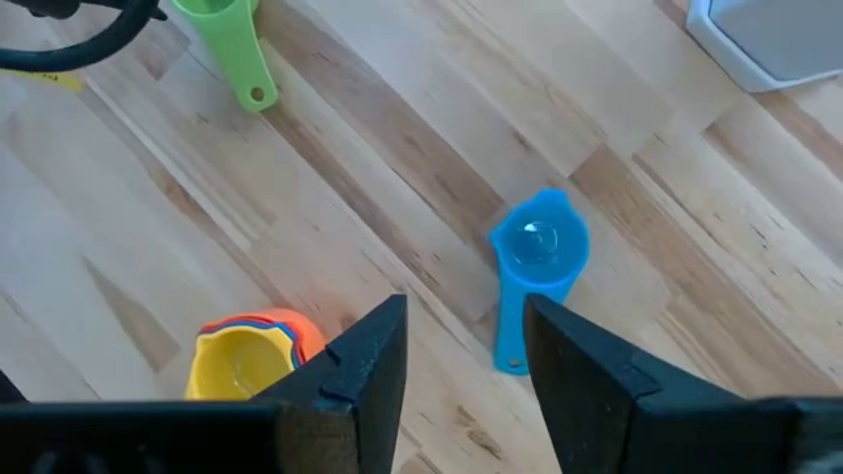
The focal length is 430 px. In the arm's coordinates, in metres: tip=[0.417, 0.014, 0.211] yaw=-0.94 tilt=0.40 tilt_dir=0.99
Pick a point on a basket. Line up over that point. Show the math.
Basket: pixel (769, 38)
Spot straight below the gripper: (486, 265)
Offset right in the picture ≈ 0.170 m
Offset up in the picture ≈ 0.142 m
Picture right, in the arm's axes = (cos(yaw), sin(yaw)) = (cos(-0.94), sin(-0.94)) = (0.590, -0.808)
Picture up, in the arm's axes = (-sin(yaw), cos(yaw)) = (0.808, 0.590)
Move = offset right × picture right + offset up × picture up = 0.170 × (0.590, -0.808) + 0.142 × (0.808, 0.590) = (0.215, -0.054) m
Target = tip + move = (0.417, 0.014) + (0.215, -0.054) = (0.632, -0.040) m
Distance to move = √(0.215² + (-0.054)²) = 0.222 m
Already lined up (within 0.02 m)? 0.222 ≥ 0.02, so no
